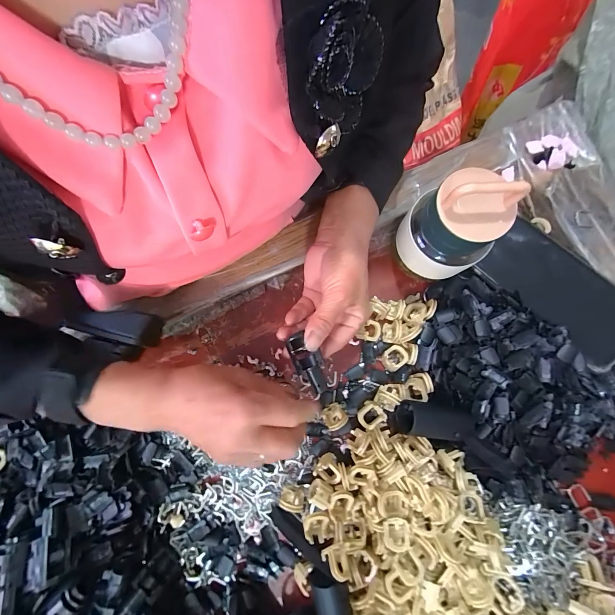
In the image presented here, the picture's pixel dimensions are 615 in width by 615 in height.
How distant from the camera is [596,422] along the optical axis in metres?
0.287

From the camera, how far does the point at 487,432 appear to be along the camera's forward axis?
28.3 centimetres

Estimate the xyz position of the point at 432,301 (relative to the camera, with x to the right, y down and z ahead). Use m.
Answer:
(0.128, -0.006, 0.307)

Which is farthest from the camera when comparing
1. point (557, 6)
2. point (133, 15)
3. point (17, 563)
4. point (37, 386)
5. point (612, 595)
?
point (557, 6)

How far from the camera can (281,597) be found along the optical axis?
28.6cm

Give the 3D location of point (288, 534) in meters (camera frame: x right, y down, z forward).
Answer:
(-0.018, 0.210, 0.277)

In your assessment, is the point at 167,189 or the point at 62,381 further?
the point at 62,381

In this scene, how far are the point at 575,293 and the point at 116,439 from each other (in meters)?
0.473

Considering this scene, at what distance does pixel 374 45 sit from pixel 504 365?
27.4 cm

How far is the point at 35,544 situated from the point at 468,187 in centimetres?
43.0

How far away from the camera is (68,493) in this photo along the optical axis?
0.857ft

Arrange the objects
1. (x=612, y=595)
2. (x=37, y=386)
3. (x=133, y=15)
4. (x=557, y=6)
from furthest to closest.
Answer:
(x=557, y=6) > (x=612, y=595) > (x=37, y=386) > (x=133, y=15)

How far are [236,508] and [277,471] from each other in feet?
0.166

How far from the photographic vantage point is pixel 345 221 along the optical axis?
0.873 feet

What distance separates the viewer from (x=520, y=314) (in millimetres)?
286

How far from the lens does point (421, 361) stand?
0.294 metres

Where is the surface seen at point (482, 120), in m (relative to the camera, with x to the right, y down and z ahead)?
(0.441, -0.472, 0.753)

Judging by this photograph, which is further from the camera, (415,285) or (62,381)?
(415,285)

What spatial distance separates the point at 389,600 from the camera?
0.251 metres

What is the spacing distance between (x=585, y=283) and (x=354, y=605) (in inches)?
14.67

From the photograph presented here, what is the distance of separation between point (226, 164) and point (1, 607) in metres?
0.371

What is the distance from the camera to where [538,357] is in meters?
0.277

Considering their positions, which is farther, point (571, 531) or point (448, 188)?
point (571, 531)
